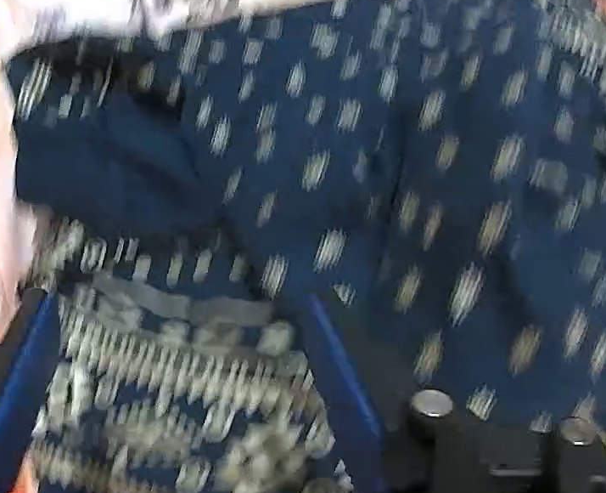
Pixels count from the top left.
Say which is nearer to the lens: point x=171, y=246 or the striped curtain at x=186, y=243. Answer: No striped curtain visible.
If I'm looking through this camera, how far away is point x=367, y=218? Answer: About 22.0 centimetres.
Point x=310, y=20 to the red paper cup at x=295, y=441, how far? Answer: Red paper cup not visible.
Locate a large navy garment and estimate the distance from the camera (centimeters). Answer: x=436, y=166, 21.5 centimetres
